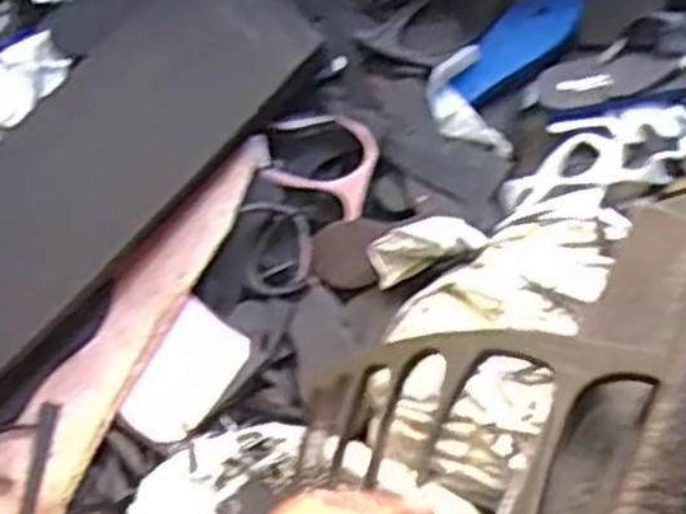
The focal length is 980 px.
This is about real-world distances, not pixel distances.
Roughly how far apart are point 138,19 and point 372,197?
41.0 centimetres

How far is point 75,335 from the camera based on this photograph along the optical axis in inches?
51.43

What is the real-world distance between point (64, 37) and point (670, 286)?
1.09 metres

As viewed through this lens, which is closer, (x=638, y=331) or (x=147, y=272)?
(x=638, y=331)

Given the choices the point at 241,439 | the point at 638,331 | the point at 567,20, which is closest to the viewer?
the point at 638,331

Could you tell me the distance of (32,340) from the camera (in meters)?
1.31

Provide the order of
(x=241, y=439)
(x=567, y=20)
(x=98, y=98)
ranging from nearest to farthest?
(x=241, y=439), (x=567, y=20), (x=98, y=98)

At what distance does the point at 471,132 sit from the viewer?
1281 mm

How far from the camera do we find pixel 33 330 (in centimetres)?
132.6

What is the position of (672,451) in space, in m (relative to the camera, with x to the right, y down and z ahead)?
(0.148, 0.087, 0.433)

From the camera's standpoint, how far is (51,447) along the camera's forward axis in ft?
4.14

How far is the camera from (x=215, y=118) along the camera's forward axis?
1299 mm

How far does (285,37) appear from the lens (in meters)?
1.31

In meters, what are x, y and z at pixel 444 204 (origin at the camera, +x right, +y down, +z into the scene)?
(0.133, -0.069, 1.277)

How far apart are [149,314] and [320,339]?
0.749ft

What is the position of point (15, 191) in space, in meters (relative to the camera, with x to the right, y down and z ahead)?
(-0.451, -0.090, 1.380)

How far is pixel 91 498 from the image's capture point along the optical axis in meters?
1.23

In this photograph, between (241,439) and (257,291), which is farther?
(257,291)

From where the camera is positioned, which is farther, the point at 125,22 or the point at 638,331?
the point at 125,22

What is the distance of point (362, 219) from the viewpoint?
51.44 inches

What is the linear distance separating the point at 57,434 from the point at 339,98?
0.58 meters

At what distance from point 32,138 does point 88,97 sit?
0.10m

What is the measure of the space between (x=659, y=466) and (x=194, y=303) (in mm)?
930
